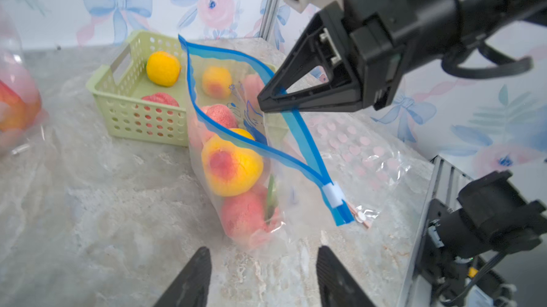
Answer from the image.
Question: If a laser dot intended for the white slider fell on the yellow-red peach, would the dot be off to the left or right of where it should be?
Answer: Left

Question: Which way should the camera pan to bring the green basket at x=119, y=100 to the middle of the frame: right or left?
Answer: Left

Question: If this photo were mirrored by mistake, on which side of the yellow-red peach would the white slider appear, left or right?
Answer: Left

